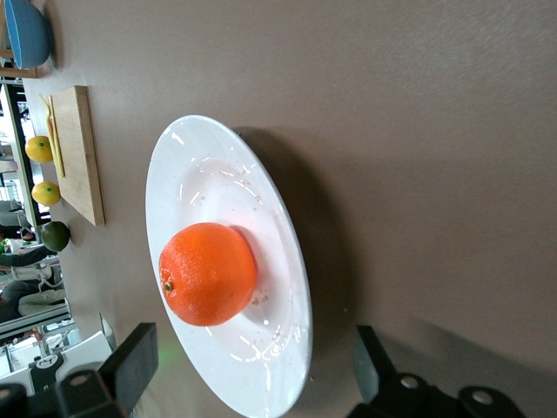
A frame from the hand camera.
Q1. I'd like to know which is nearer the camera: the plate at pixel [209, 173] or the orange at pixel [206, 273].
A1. The orange is nearer the lens.

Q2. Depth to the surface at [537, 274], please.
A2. Estimated at 125 mm.

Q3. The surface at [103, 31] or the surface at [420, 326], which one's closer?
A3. The nearer one is the surface at [420, 326].

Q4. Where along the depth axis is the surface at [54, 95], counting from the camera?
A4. 678 mm, roughly.

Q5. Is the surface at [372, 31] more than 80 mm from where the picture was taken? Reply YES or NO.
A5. YES

